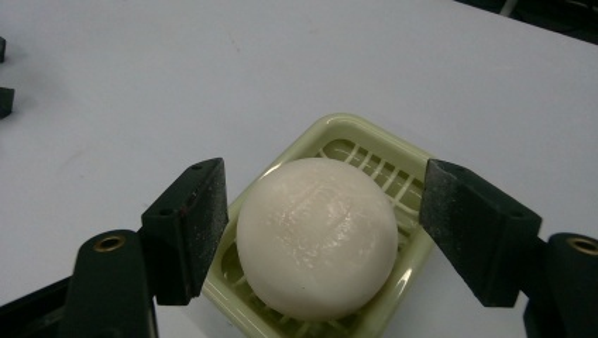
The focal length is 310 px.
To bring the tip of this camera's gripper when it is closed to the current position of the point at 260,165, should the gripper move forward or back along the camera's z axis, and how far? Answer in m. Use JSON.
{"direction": "forward", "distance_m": 0.087}

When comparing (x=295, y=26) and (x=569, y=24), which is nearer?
(x=295, y=26)

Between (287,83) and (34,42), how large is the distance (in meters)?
0.245

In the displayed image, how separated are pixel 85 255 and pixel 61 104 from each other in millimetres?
235

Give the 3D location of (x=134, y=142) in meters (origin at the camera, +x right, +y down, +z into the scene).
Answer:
(-0.115, -0.018, 0.214)

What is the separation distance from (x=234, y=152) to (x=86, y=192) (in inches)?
3.76

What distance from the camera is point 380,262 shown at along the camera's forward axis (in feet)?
0.377

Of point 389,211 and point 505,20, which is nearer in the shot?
point 389,211

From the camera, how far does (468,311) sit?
5.84 inches

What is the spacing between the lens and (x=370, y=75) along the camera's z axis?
0.244 m

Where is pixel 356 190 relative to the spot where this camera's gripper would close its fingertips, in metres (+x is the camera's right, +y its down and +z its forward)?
(0.015, 0.003, 0.014)

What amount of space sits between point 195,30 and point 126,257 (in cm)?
27.5

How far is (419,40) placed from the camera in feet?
0.876

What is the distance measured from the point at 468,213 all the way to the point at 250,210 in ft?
0.261

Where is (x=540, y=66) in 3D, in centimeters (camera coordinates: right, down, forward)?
(19.4, -8.2, 24.3)

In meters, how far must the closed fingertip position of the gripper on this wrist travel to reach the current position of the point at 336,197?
0.015

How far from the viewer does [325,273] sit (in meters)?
0.111

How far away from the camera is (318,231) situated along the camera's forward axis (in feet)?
0.388

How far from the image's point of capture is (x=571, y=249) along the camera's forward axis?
0.062m

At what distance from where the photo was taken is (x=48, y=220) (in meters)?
0.182

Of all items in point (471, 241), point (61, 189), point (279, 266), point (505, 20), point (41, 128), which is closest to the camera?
point (471, 241)

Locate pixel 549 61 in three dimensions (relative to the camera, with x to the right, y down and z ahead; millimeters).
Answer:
(204, -88, 247)

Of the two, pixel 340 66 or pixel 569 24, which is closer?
pixel 340 66

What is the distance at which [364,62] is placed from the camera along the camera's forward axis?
0.829 feet

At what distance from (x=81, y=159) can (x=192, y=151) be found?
7.6cm

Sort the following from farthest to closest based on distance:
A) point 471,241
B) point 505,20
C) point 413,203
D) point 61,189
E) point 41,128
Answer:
point 505,20 → point 41,128 → point 61,189 → point 413,203 → point 471,241

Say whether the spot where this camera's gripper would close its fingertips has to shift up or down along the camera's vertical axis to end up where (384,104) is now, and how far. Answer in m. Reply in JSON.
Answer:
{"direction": "up", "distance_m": 0.054}
